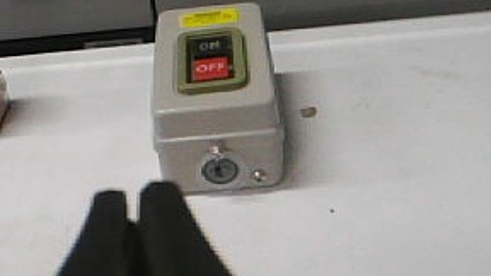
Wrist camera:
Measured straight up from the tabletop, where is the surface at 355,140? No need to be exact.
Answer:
0mm.
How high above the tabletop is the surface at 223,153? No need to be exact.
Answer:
25mm.
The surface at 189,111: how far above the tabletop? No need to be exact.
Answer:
48mm.
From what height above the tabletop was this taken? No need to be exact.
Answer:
256mm.
